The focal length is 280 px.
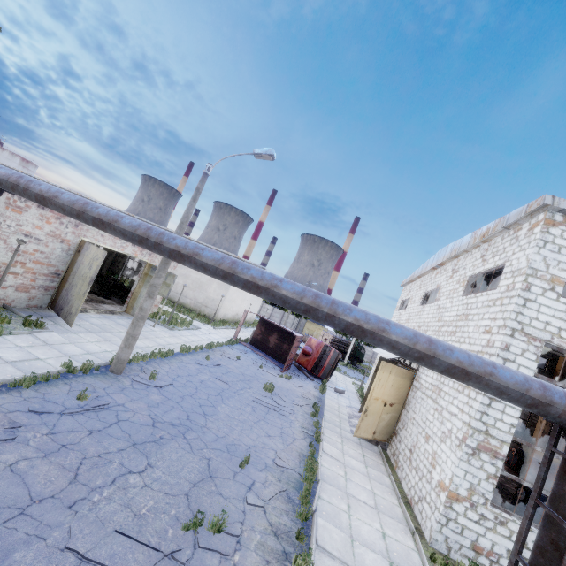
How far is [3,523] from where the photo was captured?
175 inches

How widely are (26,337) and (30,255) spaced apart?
4323 millimetres

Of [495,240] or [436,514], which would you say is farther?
[495,240]

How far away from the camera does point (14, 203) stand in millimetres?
11539

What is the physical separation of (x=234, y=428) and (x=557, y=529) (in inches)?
340

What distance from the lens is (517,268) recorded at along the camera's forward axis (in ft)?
31.3

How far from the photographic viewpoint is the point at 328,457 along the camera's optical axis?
36.9 ft

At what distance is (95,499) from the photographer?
548 cm

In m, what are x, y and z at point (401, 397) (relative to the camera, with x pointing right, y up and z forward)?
(6.21, -5.98, 14.77)

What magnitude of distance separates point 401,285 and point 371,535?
72.6 feet

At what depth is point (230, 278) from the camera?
5.91m

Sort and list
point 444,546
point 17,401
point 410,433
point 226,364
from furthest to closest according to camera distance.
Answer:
point 226,364, point 410,433, point 444,546, point 17,401

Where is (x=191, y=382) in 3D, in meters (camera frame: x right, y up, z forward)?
(-4.18, -4.55, 12.94)

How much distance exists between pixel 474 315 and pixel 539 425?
2104 centimetres

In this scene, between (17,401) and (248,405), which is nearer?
(17,401)

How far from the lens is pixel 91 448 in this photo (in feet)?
21.9

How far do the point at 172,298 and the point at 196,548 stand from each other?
30980 mm

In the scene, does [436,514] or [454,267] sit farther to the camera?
[454,267]

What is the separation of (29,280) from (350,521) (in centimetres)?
1619

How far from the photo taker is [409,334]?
203 inches

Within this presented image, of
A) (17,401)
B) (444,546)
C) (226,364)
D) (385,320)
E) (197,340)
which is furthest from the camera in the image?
(197,340)

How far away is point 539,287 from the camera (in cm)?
887

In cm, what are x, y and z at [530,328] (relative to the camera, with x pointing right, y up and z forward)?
(764, -141, 874)
